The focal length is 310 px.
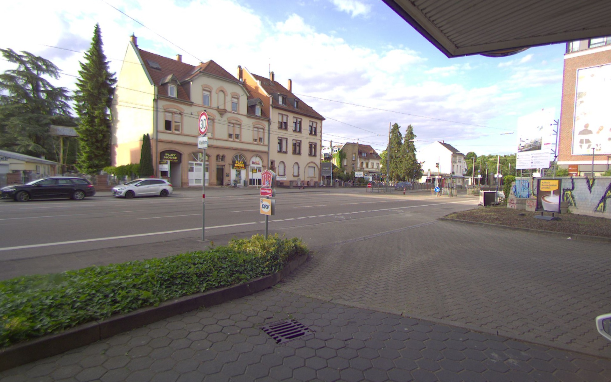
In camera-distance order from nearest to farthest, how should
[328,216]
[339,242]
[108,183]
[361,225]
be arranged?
1. [339,242]
2. [361,225]
3. [328,216]
4. [108,183]

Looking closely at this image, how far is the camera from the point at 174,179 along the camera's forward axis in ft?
119

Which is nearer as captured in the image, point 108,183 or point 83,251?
point 83,251

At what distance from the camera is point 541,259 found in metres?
6.34

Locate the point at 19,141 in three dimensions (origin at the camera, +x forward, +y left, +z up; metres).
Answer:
(56.30, 51.72, 8.95)

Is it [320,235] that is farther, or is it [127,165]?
[127,165]

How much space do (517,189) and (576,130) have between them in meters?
20.4

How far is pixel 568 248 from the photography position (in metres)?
7.31

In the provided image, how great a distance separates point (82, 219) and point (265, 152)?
3378cm

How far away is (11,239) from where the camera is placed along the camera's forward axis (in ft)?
26.1

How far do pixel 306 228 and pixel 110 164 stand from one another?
37370mm

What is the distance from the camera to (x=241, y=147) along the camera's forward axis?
41.0 m

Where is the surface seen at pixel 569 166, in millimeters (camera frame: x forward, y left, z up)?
(31097, -25953, 2506)

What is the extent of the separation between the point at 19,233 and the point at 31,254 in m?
3.40

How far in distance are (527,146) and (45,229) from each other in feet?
73.7

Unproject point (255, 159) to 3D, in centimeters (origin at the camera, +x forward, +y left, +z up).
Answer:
(4320, 727, 449)

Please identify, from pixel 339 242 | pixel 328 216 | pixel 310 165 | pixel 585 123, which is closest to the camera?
pixel 339 242

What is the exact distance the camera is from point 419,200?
25.6 m

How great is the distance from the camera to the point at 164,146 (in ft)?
110

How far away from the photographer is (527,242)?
26.9ft

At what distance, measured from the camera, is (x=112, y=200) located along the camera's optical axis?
19.3 metres

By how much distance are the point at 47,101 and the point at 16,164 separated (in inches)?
1610

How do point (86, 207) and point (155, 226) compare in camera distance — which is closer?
point (155, 226)
